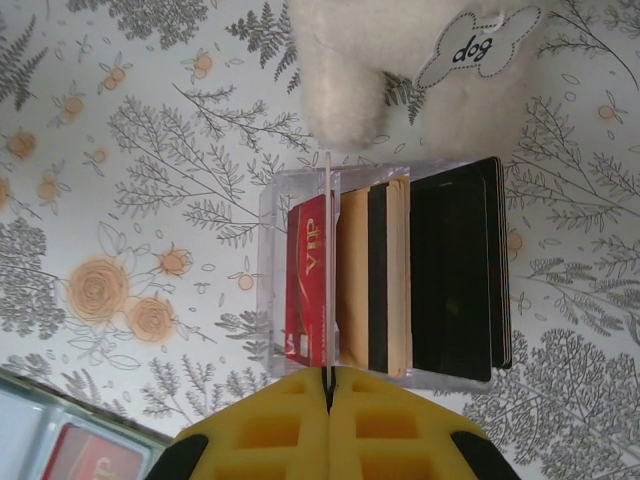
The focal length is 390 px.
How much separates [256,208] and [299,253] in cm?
5.1

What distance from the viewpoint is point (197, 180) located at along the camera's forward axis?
0.251 metres

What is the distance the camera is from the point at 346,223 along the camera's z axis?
19.9cm

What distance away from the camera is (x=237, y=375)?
23.4cm

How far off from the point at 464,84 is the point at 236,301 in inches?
6.79

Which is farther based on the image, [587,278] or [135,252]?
[135,252]

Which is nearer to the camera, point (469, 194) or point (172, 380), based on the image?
point (469, 194)

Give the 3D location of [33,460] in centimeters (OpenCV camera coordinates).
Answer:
(-17.3, 13.2, 23.1)

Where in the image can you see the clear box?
[275,290]

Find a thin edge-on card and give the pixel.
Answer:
(327, 251)

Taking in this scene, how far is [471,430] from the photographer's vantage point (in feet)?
0.204

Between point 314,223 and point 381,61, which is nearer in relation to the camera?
point 381,61

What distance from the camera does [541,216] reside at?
9.03 inches

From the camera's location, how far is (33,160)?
0.864ft

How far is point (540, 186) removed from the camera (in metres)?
0.231

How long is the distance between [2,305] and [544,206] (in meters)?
0.348

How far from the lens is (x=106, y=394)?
24.0 cm

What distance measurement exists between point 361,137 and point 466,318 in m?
0.117

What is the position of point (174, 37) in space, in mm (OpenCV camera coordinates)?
(-102, -138, 265)

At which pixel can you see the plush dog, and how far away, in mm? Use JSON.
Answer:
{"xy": [400, 70], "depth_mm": 181}
